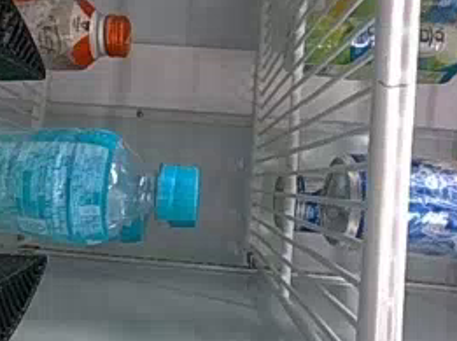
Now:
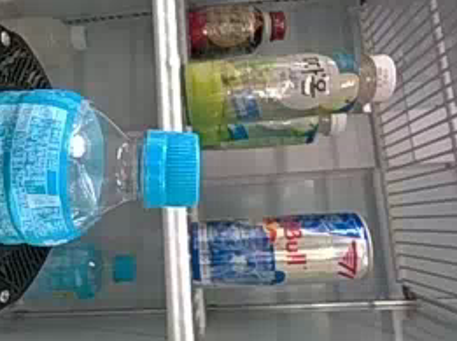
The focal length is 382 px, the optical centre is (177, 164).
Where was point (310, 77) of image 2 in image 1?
out of view
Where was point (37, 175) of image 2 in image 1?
moved
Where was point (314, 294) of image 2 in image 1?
hidden
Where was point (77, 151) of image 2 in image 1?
moved
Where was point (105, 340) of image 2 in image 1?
[153, 297]
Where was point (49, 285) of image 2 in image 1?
hidden
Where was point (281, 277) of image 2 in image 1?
out of view
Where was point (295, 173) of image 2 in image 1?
hidden
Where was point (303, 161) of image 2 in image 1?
hidden
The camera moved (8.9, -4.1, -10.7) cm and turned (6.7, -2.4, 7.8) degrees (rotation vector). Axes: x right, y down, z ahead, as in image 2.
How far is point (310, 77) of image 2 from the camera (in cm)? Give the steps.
In image 1: out of view, so can't triangulate
Depth by eye ≈ 30.6 cm
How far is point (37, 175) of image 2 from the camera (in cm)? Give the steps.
In image 1: it moved, so can't triangulate
Depth by eye ≈ 13.3 cm
